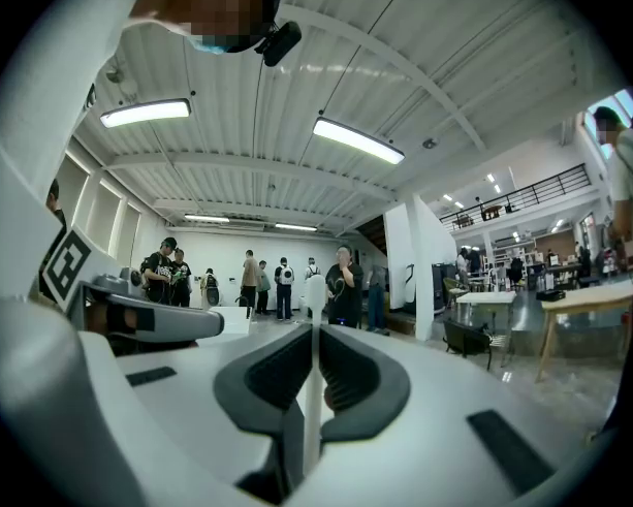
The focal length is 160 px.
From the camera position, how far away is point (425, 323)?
2.148 metres

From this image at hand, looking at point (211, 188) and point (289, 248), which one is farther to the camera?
point (289, 248)

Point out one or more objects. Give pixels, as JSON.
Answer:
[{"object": "toothbrush", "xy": [314, 398]}]

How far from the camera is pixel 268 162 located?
2.071m

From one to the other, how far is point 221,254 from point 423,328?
5256 millimetres

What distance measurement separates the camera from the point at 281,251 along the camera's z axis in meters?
4.713

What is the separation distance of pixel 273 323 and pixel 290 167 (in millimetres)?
3491

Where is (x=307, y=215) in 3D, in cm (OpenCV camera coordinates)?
(-24.3, -100.1, 399.0)

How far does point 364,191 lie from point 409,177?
901 millimetres

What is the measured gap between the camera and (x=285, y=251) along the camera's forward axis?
4.741 m

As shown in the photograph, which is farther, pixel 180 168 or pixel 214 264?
pixel 214 264

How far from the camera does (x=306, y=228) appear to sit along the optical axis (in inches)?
167.20

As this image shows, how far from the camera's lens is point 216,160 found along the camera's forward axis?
179.6cm

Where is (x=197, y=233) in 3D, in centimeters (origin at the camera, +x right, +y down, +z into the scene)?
(-368.6, -59.4, 412.4)

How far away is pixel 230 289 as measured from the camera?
425.8cm

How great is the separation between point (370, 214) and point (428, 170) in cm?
161.1

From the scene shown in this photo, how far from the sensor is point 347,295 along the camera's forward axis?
1.757 m

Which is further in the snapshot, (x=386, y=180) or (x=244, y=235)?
(x=244, y=235)
